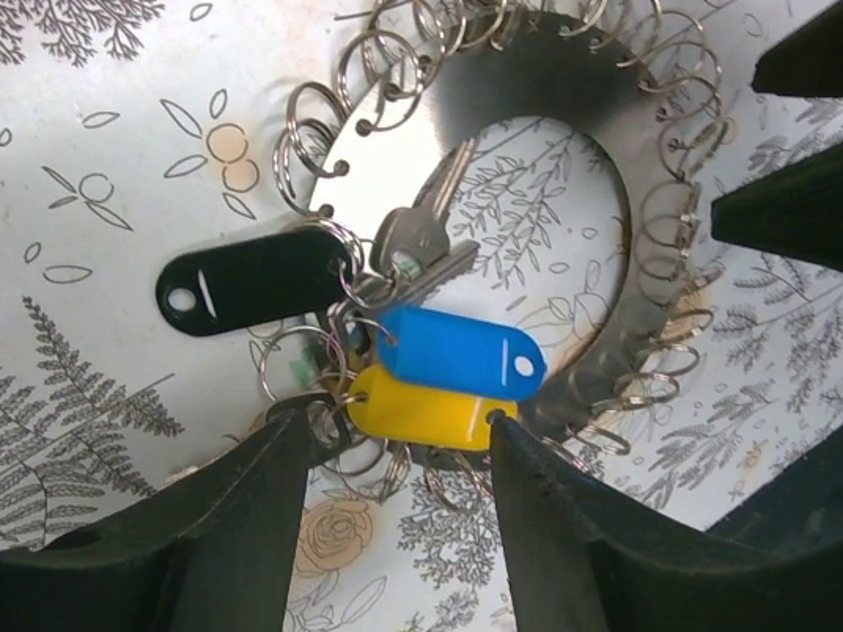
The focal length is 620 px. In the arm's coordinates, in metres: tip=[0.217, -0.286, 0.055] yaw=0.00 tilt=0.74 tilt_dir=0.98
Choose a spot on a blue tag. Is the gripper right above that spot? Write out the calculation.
Blue tag: pixel (431, 348)
Where the gripper would land: (353, 392)
Offset right in the image ~ 0.019 m
Offset up in the image ~ 0.013 m
Image right, in the arm's axes = (cos(yaw), sin(yaw)) = (cos(0.00), sin(0.00)) = (1.000, 0.000)
Image up, in the arm's axes = (-sin(yaw), cos(yaw)) = (0.000, 1.000)
Move = offset right * image right + offset up * image up = 0.019 * (1.000, 0.000) + 0.013 * (0.000, 1.000) = (0.019, 0.013) m
Goal = tip + move = (0.217, -0.286) + (0.019, 0.013) = (0.236, -0.273) m
Length of the move = sqrt(0.019**2 + 0.013**2) = 0.023 m
Lined up (within 0.02 m)? 0.023 >= 0.02, so no
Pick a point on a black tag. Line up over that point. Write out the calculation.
Black tag: pixel (274, 277)
Where the gripper would land: (353, 392)
Offset right in the image ~ -0.021 m
Offset up in the image ~ 0.034 m
Image right, in the arm's axes = (cos(yaw), sin(yaw)) = (cos(0.00), sin(0.00)) = (1.000, 0.000)
Image up, in the arm's axes = (-sin(yaw), cos(yaw)) = (0.000, 1.000)
Move = offset right * image right + offset up * image up = -0.021 * (1.000, 0.000) + 0.034 * (0.000, 1.000) = (-0.021, 0.034) m
Goal = tip + move = (0.217, -0.286) + (-0.021, 0.034) = (0.196, -0.252) m
Length of the move = sqrt((-0.021)**2 + 0.034**2) = 0.040 m
Lined up before the move (within 0.02 m)? 0.040 >= 0.02, so no
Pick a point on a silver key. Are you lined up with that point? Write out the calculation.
Silver key: pixel (412, 230)
Where the gripper would land: (353, 392)
Offset right in the image ~ 0.019 m
Offset up in the image ~ 0.044 m
Image right, in the arm's axes = (cos(yaw), sin(yaw)) = (cos(0.00), sin(0.00)) = (1.000, 0.000)
Image up, in the arm's axes = (-sin(yaw), cos(yaw)) = (0.000, 1.000)
Move = offset right * image right + offset up * image up = 0.019 * (1.000, 0.000) + 0.044 * (0.000, 1.000) = (0.019, 0.044) m
Goal = tip + move = (0.217, -0.286) + (0.019, 0.044) = (0.236, -0.242) m
Length of the move = sqrt(0.019**2 + 0.044**2) = 0.048 m
Lined up (within 0.02 m)? 0.048 >= 0.02, so no
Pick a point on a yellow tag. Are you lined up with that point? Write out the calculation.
Yellow tag: pixel (400, 411)
Where the gripper would land: (353, 392)
Offset right in the image ~ 0.010 m
Offset up in the image ~ -0.004 m
Image right, in the arm's axes = (cos(yaw), sin(yaw)) = (cos(0.00), sin(0.00)) = (1.000, 0.000)
Image up, in the arm's axes = (-sin(yaw), cos(yaw)) = (0.000, 1.000)
Move = offset right * image right + offset up * image up = 0.010 * (1.000, 0.000) + (-0.004) * (0.000, 1.000) = (0.010, -0.004) m
Goal = tip + move = (0.217, -0.286) + (0.010, -0.004) = (0.227, -0.290) m
Length of the move = sqrt(0.010**2 + (-0.004)**2) = 0.011 m
Lined up (within 0.02 m)? 0.011 < 0.02, so yes
